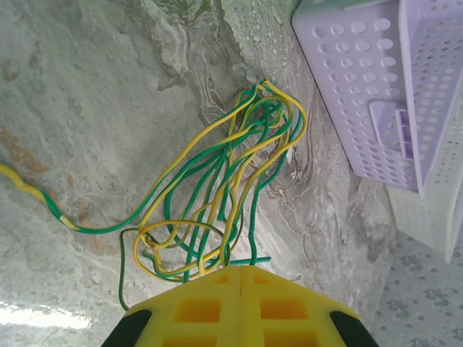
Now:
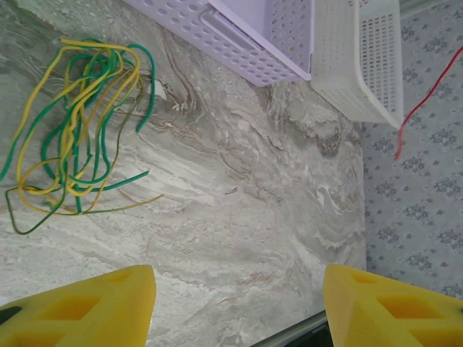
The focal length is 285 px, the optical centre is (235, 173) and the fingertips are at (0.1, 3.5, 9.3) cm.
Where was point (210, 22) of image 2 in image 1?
[375, 110]
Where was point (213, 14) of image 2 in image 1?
[395, 110]
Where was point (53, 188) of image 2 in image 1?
[168, 244]
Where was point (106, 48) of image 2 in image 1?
[284, 99]
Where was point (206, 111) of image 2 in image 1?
[311, 187]
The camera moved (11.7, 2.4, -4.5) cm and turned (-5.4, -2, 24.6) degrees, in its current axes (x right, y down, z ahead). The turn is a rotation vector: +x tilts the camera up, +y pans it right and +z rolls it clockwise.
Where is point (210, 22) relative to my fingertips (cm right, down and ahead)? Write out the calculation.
Match in image 1: (375, 110)
Lens distortion: small
With the camera's turn undone = (375, 110) rotated by (5.4, 2, -24.6) degrees = (345, 22)
Disparity in x = 345 - 210 = 135 px
Pixels from centre = 345 - 235 = 110 px
Depth = (focal length * move right - pixels from centre * move ahead) / disparity = (285 * 11.7 - 110 * (-4.5)) / 135 = (3334.5 - (-495)) / 135 = 3829.5 / 135 = 28.4 cm
Right of the camera ~ -2.5 cm
Down from the camera ~ -15.3 cm
From the fingertips = (right, down, depth) - fingertips = (-2.5, -15.3, 28.4) - (0.1, 3.5, 9.3) = (-2.6, -18.8, 19.1) cm
If I closed now, would that point be between the fingertips? no
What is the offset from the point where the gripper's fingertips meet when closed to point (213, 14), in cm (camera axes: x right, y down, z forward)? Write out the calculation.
Match in image 1: (395, 110)
Lens distortion: small
With the camera's turn undone = (395, 110) rotated by (5.4, 2, -24.6) degrees = (365, 13)
Disparity in x = 365 - 213 = 152 px
Pixels from centre = 365 - 235 = 130 px
Depth = (focal length * move right - pixels from centre * move ahead) / disparity = (285 * 11.7 - 130 * (-4.5)) / 152 = (3334.5 - (-585)) / 152 = 3919.5 / 152 = 25.8 cm
Right of the camera ~ -1.9 cm
Down from the camera ~ -14.6 cm
From the fingertips = (right, down, depth) - fingertips = (-1.9, -14.6, 25.8) - (0.1, 3.5, 9.3) = (-2.0, -18.1, 16.5) cm
If I closed now, would that point be between the fingertips? no
